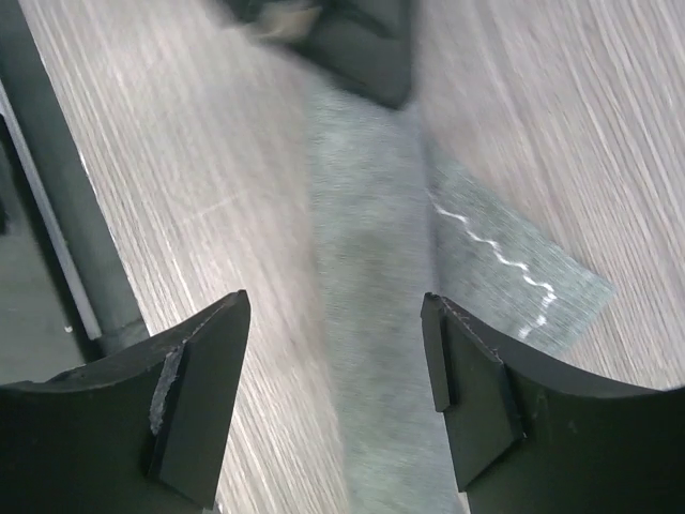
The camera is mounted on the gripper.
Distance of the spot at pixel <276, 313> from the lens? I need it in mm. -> About 226 millimeters
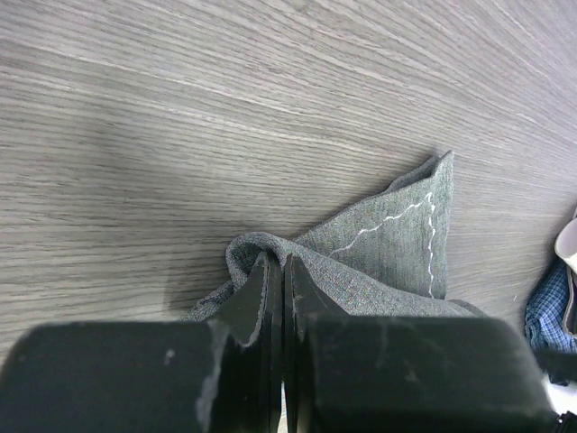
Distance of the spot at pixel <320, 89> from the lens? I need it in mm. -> About 160 millimeters
